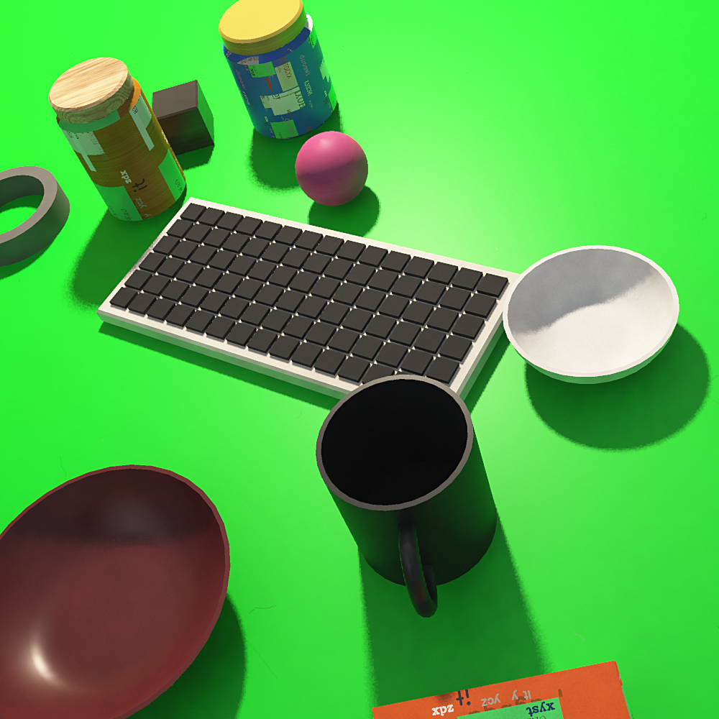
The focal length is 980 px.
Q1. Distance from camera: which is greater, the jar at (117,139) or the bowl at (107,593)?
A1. The jar.

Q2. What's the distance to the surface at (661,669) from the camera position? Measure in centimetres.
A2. 50cm.

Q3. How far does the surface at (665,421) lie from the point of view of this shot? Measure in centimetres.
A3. 59cm.

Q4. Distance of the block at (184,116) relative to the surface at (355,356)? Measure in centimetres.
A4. 31cm.

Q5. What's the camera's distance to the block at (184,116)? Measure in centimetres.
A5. 84cm.

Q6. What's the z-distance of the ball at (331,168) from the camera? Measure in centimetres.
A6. 74cm.

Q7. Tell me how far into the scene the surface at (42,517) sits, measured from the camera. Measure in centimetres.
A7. 62cm.

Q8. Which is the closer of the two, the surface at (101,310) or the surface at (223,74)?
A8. The surface at (101,310).

